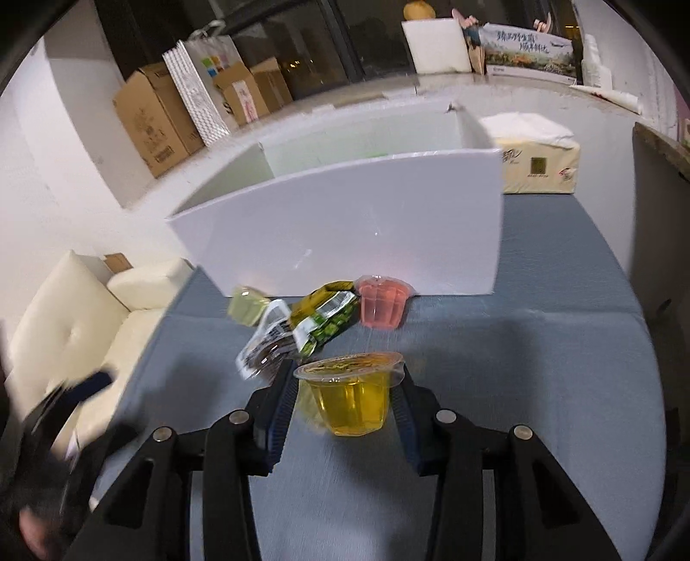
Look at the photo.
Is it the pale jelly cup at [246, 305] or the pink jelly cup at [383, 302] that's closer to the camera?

pink jelly cup

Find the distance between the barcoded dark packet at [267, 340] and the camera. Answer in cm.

21.1

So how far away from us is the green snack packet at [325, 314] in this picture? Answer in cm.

19.3

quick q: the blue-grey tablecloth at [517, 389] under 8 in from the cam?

Yes.

